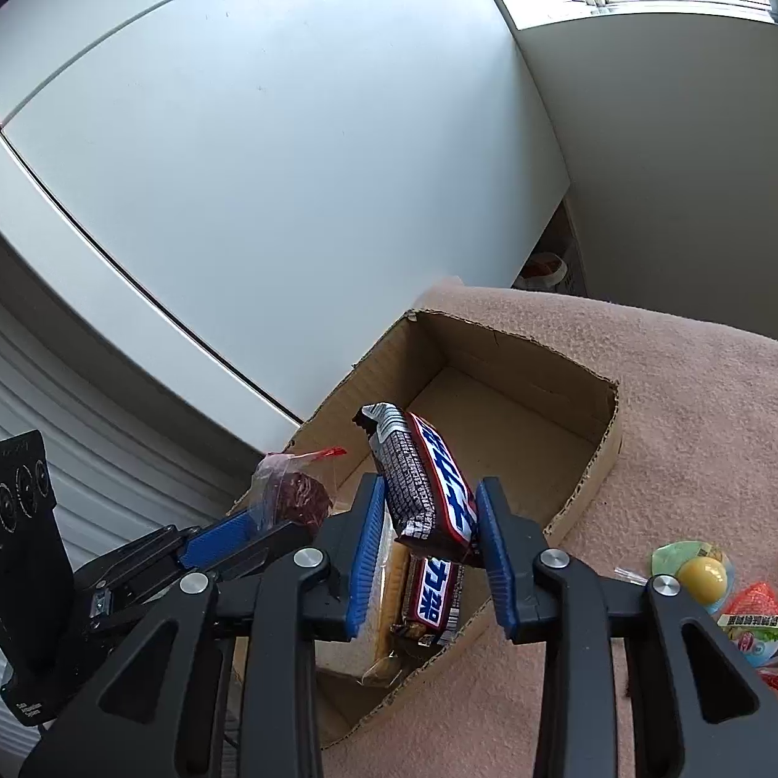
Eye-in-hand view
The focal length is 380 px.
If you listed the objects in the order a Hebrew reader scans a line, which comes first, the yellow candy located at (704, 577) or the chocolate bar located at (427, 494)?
The yellow candy
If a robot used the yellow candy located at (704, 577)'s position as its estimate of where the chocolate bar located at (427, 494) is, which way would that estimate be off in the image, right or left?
Right
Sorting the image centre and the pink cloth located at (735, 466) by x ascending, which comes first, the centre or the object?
The centre
